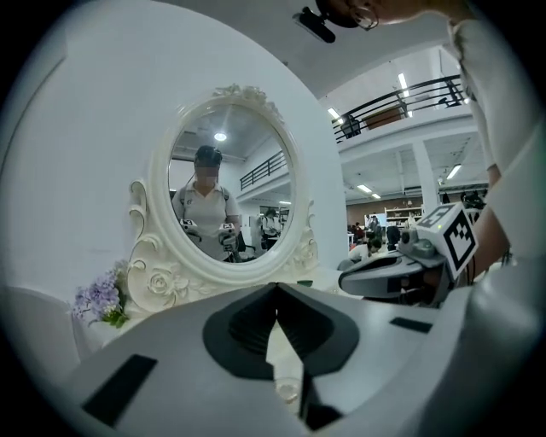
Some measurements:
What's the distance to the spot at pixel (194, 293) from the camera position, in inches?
10.4 inches.

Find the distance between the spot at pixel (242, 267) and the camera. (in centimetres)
35.0 centimetres.

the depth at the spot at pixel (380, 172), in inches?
114.1 inches.

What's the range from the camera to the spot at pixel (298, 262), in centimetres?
49.0 centimetres.

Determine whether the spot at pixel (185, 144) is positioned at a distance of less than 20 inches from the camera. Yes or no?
Yes.

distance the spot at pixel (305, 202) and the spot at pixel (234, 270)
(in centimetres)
37.8 centimetres.

